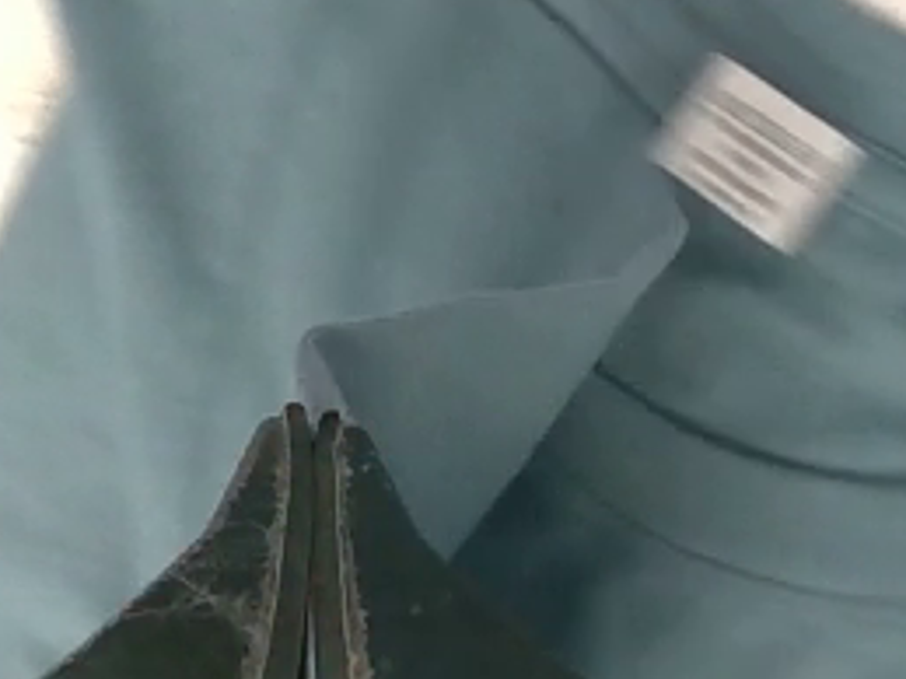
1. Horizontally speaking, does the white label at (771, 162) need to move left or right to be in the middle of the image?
left
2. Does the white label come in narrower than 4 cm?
yes
